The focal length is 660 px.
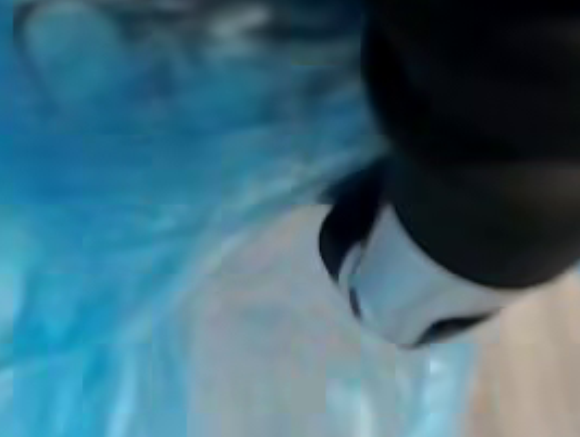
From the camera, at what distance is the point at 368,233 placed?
94 mm

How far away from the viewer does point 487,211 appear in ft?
0.205

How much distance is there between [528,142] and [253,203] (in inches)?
3.76

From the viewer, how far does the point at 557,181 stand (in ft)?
0.182

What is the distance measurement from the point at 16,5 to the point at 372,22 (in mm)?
89

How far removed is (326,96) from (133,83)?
0.040m

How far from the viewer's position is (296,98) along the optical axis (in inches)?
4.80

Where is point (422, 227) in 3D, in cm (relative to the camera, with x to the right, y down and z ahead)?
(1.5, 0.1, 7.1)

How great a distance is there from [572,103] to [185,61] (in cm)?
8.7

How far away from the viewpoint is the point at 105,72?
5.27 inches

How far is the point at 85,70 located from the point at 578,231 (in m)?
0.106

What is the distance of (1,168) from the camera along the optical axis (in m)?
0.173

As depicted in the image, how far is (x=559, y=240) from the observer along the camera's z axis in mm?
61

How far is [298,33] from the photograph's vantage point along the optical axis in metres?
0.112

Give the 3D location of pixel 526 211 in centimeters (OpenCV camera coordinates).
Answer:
(2.2, -0.1, 6.0)

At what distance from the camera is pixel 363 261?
9.2cm

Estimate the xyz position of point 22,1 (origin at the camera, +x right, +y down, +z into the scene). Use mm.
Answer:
(-49, -40, 125)
